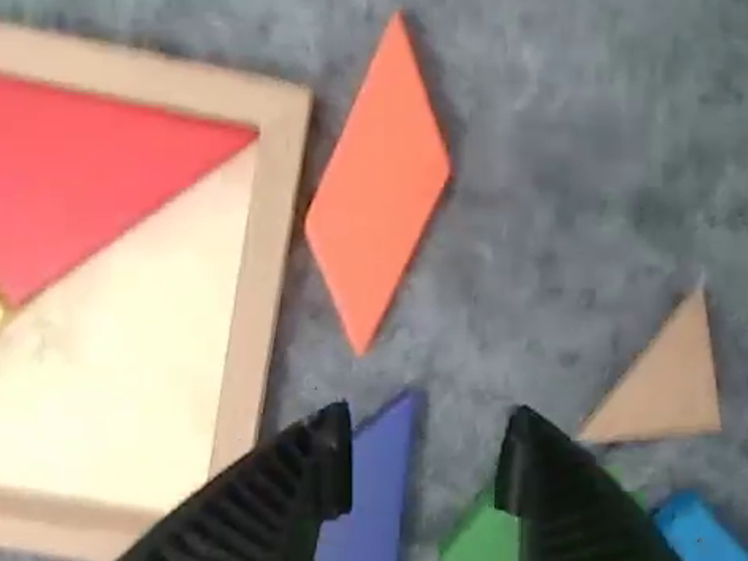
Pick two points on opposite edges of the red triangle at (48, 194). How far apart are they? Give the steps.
Real size ~ 4.7 cm
Endpoints: (26, 299), (71, 93)
Size in the image = sqrt((71 - 26)**2 + (299 - 93)**2) = 211 px
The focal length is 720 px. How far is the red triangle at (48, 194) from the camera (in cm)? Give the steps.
Distance from the camera = focal length * real size / size in the image = 720 * 4.7 / 211 = 16.0 cm
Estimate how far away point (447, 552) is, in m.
0.18
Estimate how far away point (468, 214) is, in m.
0.17
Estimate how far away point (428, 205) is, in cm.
16.0
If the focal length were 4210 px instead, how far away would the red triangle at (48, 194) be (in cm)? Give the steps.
Distance from the camera = focal length * real size / size in the image = 4210 * 4.7 / 211 = 93.8 cm
